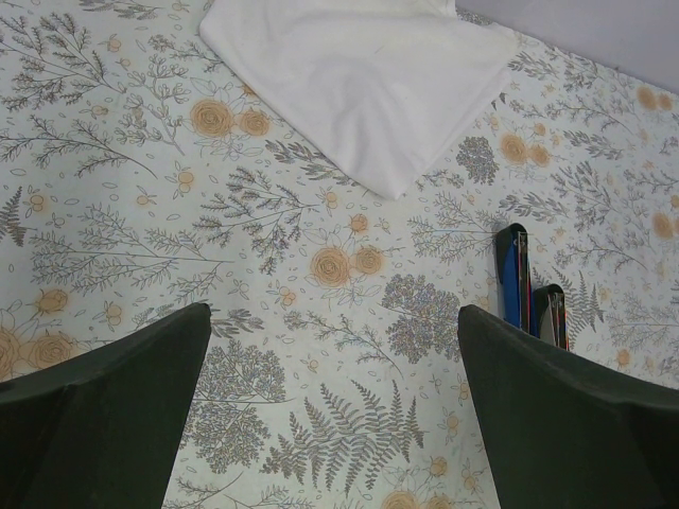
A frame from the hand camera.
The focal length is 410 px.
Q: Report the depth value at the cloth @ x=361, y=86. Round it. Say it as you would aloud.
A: Forty-four centimetres.
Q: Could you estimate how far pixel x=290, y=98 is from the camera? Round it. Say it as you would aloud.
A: Forty-two centimetres.
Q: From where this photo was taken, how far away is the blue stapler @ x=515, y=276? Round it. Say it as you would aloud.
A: Forty-four centimetres.
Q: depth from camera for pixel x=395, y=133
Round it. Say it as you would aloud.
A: Forty-four centimetres.
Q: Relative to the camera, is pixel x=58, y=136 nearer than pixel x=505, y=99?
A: Yep.
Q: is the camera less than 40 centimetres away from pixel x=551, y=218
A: Nope.
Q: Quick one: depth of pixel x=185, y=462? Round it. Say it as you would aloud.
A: Thirty-three centimetres.
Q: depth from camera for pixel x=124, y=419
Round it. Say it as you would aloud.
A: Nine centimetres.
